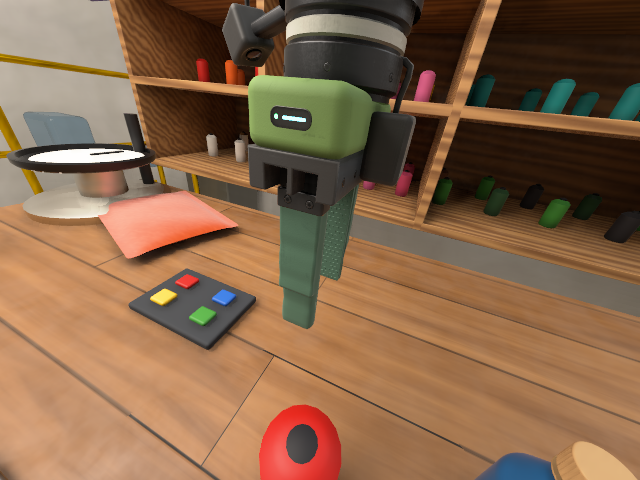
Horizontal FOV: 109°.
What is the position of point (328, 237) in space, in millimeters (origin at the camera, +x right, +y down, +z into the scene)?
(8, -2, 210)

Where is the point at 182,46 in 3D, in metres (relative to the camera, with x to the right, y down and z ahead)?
(-0.691, -0.973, 1.159)

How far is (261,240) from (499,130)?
1.227 metres

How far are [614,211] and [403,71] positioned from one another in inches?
46.27

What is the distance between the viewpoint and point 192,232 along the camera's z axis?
23.05 inches

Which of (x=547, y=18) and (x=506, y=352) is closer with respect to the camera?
(x=506, y=352)

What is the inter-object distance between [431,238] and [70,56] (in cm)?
303.3

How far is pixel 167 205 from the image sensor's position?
66.9 centimetres

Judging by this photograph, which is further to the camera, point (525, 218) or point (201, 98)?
point (201, 98)

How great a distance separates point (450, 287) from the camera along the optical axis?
1.787ft

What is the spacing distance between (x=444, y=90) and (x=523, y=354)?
46.77 inches

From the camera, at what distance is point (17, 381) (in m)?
0.291

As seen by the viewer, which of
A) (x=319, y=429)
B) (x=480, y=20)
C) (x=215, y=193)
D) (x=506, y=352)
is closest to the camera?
(x=319, y=429)

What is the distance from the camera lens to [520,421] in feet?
1.011

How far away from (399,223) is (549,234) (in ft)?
1.736

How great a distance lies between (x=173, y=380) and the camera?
0.310m

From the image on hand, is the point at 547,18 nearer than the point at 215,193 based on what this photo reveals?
Yes

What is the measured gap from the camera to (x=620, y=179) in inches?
39.66

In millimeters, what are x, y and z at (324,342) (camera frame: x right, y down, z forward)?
(7, 170, 383)

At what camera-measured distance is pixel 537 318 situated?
0.483 metres

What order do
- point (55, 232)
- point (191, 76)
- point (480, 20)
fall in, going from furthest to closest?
point (191, 76) > point (55, 232) > point (480, 20)

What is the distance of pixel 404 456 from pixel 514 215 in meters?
1.054

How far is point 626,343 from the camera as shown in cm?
44.7
